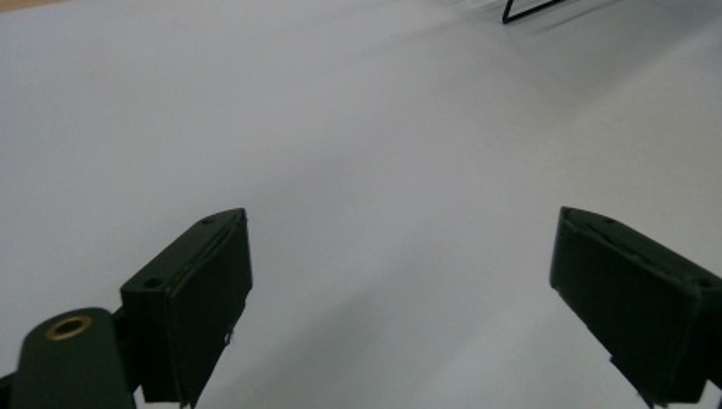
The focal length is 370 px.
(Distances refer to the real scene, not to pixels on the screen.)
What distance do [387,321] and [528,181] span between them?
11.4 centimetres

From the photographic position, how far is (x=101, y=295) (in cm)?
15.1

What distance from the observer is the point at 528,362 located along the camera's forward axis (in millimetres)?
143

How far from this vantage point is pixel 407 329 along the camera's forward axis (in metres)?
0.15

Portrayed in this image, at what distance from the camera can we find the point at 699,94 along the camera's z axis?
0.26 meters

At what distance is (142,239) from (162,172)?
41 millimetres

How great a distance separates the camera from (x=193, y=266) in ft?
0.23

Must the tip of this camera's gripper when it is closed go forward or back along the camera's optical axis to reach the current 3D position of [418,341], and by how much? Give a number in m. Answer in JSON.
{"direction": "forward", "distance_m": 0.033}

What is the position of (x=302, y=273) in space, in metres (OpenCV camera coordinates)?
(-0.026, 0.030, 0.162)

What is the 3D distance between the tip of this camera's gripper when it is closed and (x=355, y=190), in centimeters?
8.1

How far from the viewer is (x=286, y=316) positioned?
0.492 feet

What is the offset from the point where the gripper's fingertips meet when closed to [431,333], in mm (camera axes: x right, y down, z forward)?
(19, 44, 35)

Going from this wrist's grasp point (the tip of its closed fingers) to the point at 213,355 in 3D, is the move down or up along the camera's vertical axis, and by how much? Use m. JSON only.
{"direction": "down", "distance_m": 0.024}

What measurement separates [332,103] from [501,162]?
0.357 ft

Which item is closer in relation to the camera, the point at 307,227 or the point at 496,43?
the point at 307,227

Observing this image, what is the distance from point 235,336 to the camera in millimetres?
143

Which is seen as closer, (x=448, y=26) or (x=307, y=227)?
(x=307, y=227)

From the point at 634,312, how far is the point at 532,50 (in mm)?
272

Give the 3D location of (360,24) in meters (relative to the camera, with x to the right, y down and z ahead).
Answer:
(-0.001, -0.145, 0.297)

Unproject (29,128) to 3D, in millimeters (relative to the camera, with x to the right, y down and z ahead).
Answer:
(-188, -43, 208)

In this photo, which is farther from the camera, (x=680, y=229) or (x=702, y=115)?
(x=702, y=115)

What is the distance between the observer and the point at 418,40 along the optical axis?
287 millimetres

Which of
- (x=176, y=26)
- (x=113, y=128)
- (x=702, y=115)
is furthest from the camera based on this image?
(x=176, y=26)

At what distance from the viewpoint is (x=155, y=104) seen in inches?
8.87

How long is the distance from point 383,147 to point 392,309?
9.6 centimetres

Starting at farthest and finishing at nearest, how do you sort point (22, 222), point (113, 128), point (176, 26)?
1. point (176, 26)
2. point (113, 128)
3. point (22, 222)

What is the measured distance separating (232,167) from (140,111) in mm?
77
